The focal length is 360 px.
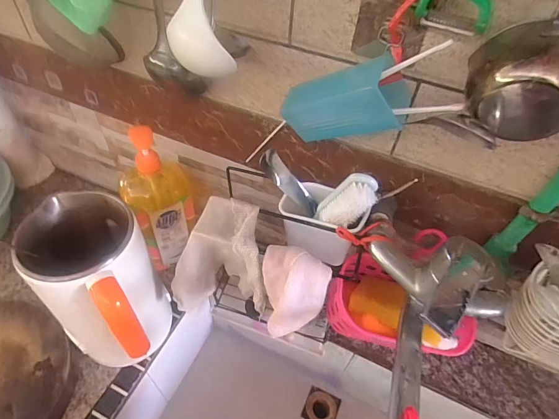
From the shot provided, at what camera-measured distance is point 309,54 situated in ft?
1.340

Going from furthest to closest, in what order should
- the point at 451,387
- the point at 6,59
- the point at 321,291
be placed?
1. the point at 6,59
2. the point at 451,387
3. the point at 321,291

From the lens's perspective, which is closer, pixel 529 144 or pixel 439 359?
pixel 529 144

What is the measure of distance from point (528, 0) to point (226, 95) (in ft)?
1.106

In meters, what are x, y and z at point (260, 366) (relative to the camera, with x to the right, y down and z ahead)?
(-0.040, 0.332, 0.766)

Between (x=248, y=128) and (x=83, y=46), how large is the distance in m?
0.286

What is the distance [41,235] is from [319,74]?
393 millimetres

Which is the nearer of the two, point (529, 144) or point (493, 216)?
point (529, 144)

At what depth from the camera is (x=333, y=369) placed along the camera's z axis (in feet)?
2.290

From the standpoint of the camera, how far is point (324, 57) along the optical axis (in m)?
0.404

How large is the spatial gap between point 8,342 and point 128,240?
323 millimetres

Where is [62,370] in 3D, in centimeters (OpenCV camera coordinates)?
(-32.3, 24.0, 52.9)

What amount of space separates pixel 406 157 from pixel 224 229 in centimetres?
23.8

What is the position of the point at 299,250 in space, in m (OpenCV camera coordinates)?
(0.022, 0.045, 0.404)

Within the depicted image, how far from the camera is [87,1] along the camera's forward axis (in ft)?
1.161

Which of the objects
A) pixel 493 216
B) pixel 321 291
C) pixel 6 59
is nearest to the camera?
pixel 321 291

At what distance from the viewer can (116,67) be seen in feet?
1.756

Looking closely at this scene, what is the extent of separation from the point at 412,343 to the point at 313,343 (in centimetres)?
23.6

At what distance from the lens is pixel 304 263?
0.390 metres

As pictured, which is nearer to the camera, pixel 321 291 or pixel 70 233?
pixel 321 291

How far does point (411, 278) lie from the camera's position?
39.4cm

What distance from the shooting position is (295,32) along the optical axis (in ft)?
1.305

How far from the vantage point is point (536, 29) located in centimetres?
28.4
